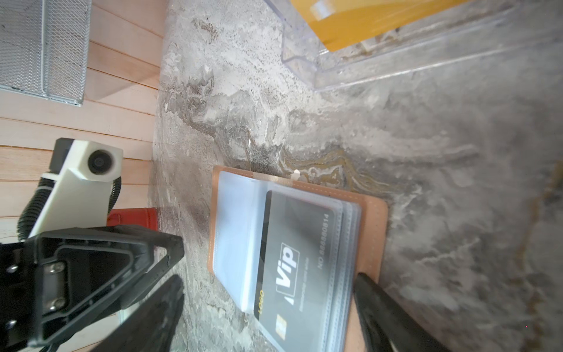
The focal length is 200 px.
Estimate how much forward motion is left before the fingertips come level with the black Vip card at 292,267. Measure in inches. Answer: 0.8 inches.
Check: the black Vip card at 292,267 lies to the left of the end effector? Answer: Nope.
